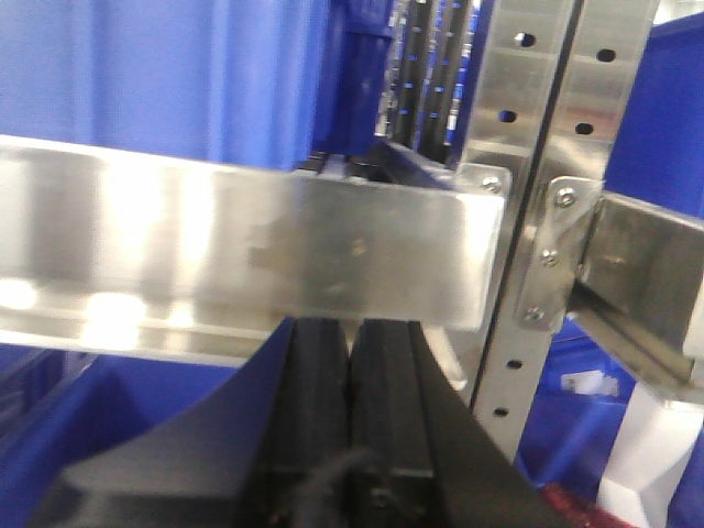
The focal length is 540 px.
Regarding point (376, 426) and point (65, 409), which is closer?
point (376, 426)

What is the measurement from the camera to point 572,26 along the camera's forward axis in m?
0.34

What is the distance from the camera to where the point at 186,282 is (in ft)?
0.87

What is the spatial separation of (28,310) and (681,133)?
489mm

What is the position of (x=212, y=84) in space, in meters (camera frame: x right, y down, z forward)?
(-0.054, -0.067, 0.234)

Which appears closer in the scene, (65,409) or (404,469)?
(404,469)

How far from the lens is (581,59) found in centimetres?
34.7

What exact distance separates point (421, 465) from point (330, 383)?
25 mm

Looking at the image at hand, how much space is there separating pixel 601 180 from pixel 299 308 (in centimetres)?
24.5

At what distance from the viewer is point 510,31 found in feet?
1.12

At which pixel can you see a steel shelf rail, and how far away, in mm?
(243, 242), 261 mm

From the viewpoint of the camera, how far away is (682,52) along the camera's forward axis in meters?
0.46

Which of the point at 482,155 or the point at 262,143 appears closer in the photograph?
the point at 262,143

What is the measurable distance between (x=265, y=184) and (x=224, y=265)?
1.92 inches

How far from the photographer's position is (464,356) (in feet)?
1.48

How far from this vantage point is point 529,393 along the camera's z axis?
1.466ft

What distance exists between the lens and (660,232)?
314 millimetres

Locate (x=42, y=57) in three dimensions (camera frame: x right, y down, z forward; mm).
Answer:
(-126, -77, 232)
